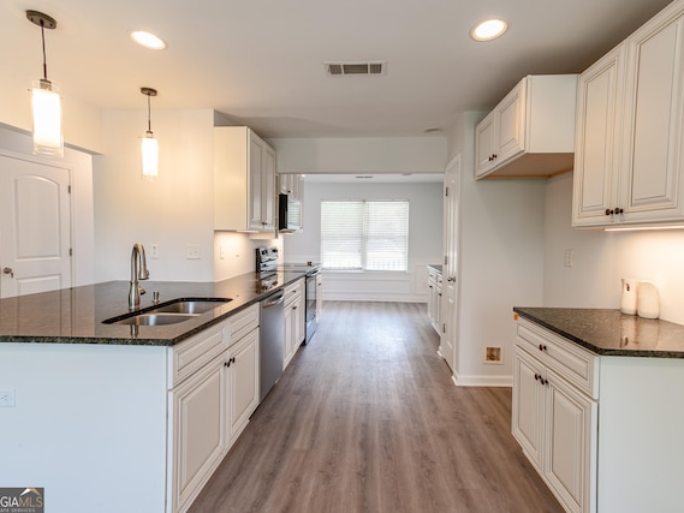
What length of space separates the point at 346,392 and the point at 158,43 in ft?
9.20

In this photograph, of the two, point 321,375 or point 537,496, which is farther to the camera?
point 321,375

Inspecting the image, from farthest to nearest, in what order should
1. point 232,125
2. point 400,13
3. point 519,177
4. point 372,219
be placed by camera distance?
point 372,219, point 232,125, point 519,177, point 400,13

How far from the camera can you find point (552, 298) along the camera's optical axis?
2.85 metres

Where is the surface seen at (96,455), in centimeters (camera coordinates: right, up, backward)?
(-103, -84, -152)

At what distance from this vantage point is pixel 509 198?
119 inches

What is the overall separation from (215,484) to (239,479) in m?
0.12

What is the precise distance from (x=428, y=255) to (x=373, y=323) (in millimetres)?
2481

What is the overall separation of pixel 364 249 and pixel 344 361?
152 inches

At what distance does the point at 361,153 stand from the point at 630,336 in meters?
3.02

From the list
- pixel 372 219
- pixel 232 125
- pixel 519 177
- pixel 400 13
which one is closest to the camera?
pixel 400 13

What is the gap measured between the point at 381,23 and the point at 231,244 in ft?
7.88

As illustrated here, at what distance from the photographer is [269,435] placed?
237 cm

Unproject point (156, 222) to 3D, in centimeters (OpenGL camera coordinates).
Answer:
(-162, 30, -313)

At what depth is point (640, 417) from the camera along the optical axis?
1355mm

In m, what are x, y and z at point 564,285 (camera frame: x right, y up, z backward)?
(1.72, -0.22, -2.66)

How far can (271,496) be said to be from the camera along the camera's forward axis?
1812 mm

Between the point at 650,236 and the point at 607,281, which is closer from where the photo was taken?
the point at 650,236

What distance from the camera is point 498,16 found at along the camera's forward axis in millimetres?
1714

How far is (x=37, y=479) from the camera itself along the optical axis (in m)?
1.53

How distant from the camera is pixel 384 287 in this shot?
7.38 m

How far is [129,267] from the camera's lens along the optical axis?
3.18 metres

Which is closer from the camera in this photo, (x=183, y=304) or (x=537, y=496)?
(x=537, y=496)
